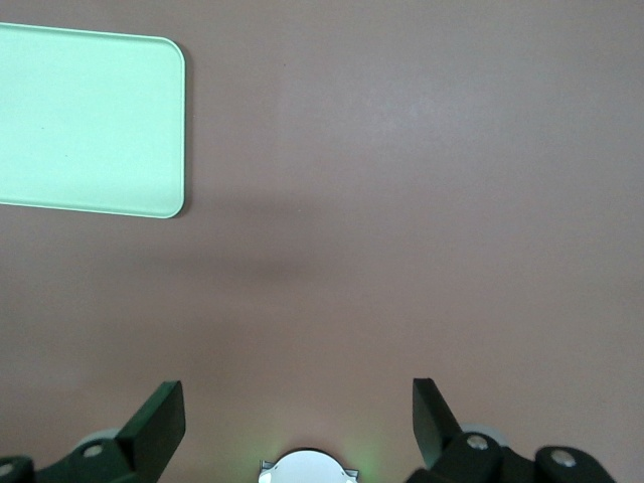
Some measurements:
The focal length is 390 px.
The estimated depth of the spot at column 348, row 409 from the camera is 68.9 cm.
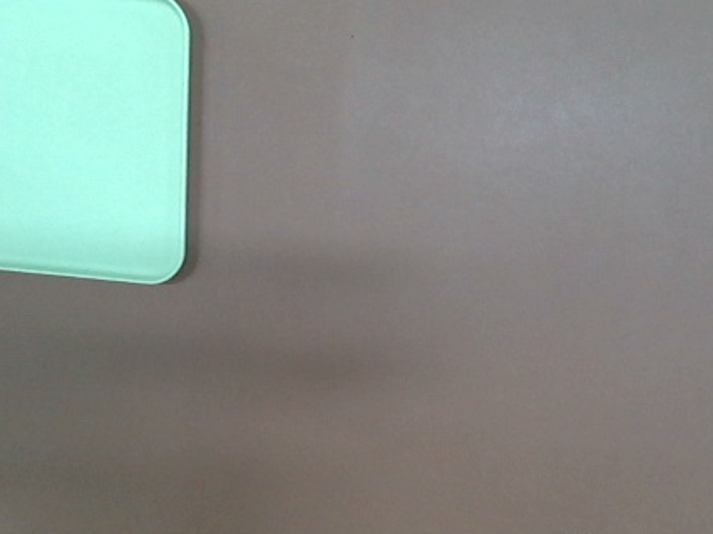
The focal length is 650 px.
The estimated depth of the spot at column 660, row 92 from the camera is 56.7 cm.
